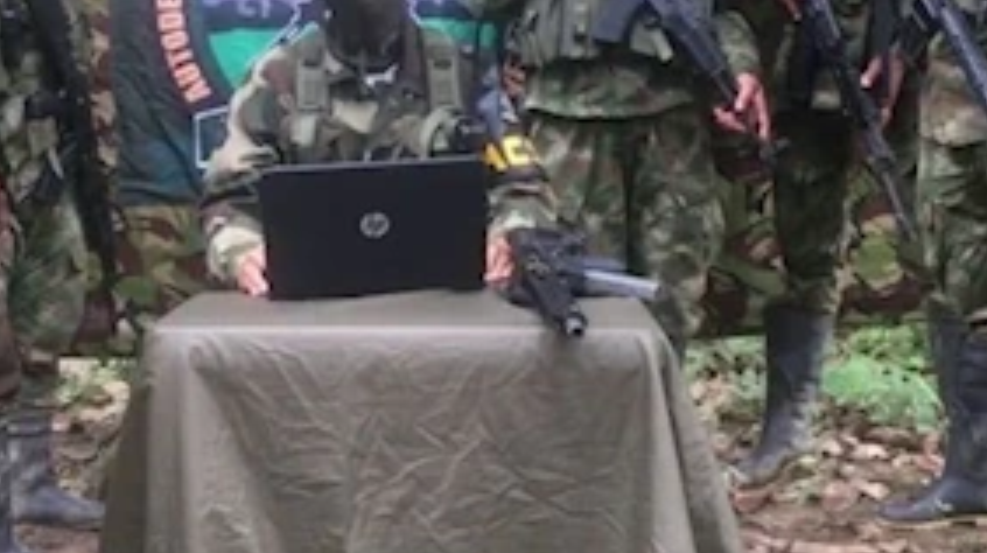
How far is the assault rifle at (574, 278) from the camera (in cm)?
346.5
